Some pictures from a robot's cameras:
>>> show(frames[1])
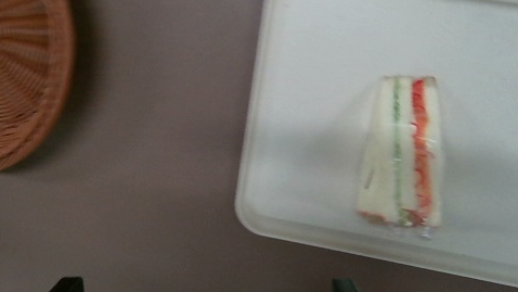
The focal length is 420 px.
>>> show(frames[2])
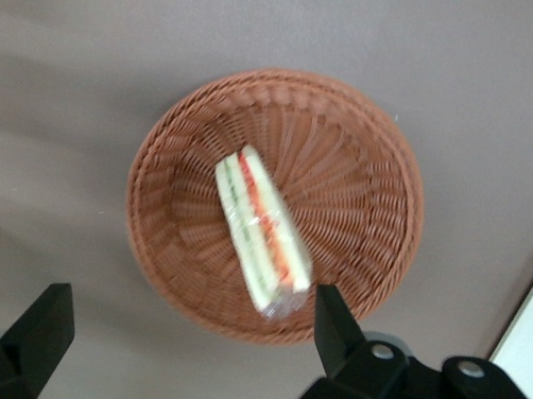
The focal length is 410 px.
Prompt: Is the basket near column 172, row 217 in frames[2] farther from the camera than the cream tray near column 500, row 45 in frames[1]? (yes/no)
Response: Yes

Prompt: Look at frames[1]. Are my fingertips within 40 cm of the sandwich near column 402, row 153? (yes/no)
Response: Yes

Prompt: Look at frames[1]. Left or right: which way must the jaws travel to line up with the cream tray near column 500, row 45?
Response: Right

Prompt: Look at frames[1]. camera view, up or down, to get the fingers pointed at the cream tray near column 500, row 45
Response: Up

